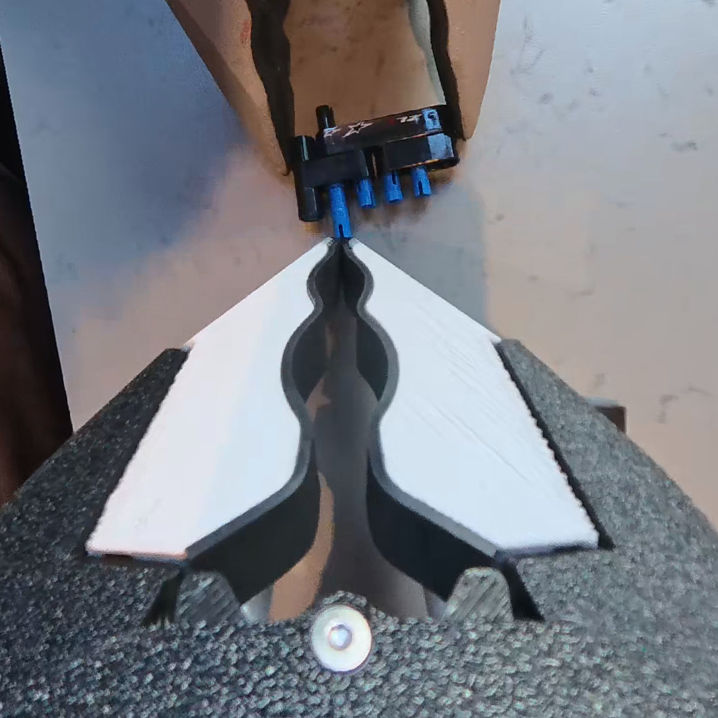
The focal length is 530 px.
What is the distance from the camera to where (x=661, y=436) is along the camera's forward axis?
0.458ft

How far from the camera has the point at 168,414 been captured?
0.083 meters

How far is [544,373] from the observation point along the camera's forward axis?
0.093 m

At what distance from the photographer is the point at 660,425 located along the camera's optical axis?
0.140m

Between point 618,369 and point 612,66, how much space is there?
8.4cm

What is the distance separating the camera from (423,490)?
73 mm

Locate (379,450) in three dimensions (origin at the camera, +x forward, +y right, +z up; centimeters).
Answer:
(7.9, 0.3, -1.3)

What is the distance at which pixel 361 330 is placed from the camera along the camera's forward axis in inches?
4.34

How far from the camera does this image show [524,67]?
0.145 metres

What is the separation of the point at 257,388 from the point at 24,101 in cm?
15.7

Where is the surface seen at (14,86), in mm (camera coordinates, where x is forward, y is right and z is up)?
(170, -119, 94)

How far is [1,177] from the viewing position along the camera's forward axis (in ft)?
0.840
